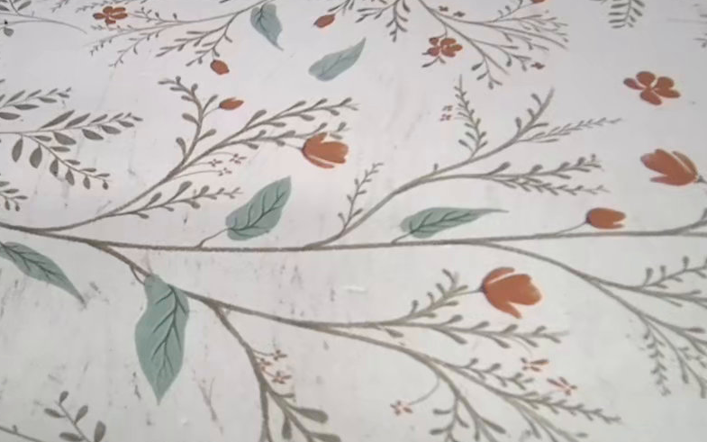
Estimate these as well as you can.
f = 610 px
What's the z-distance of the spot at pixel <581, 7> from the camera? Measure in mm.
293
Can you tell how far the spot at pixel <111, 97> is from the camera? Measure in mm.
231
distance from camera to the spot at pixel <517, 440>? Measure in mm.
159
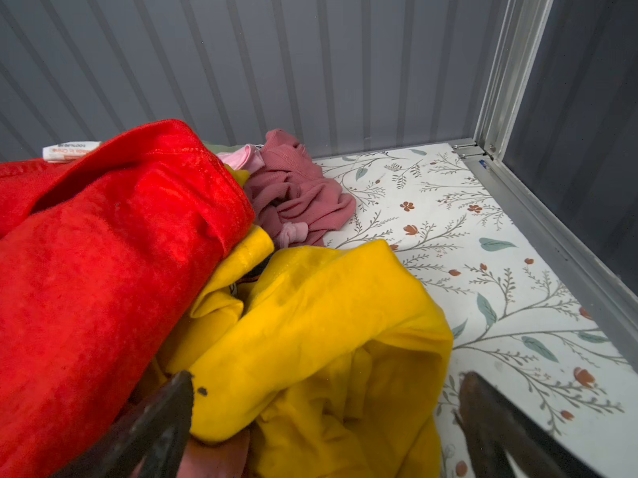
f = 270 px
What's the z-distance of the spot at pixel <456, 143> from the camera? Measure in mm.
436
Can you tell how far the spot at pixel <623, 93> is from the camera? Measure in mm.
240
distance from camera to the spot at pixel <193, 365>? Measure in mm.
140
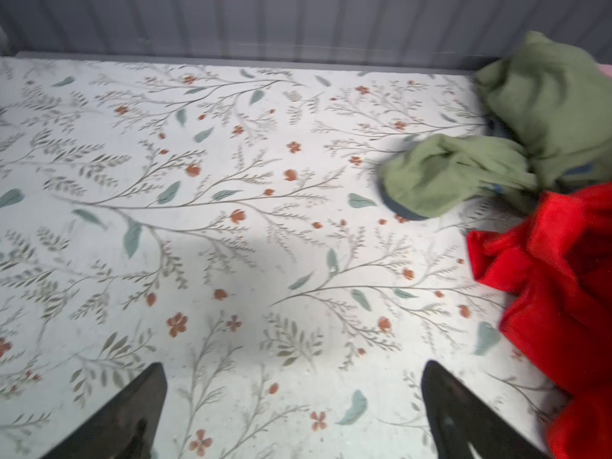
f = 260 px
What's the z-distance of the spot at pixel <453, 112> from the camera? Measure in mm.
368
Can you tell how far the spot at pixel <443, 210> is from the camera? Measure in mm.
263
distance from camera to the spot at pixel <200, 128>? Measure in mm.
302
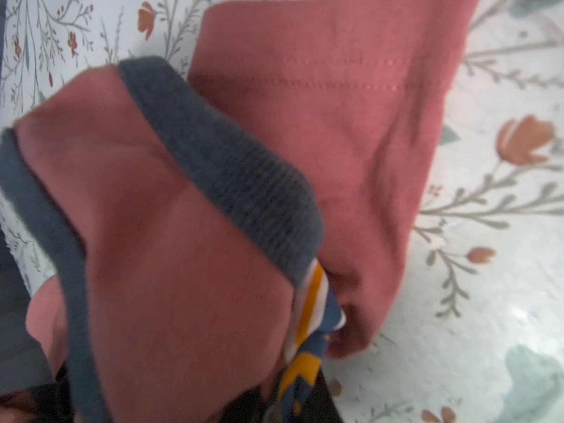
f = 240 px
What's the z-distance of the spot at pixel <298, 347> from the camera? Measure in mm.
68
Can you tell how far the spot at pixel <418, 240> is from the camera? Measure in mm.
77
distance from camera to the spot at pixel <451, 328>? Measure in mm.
77
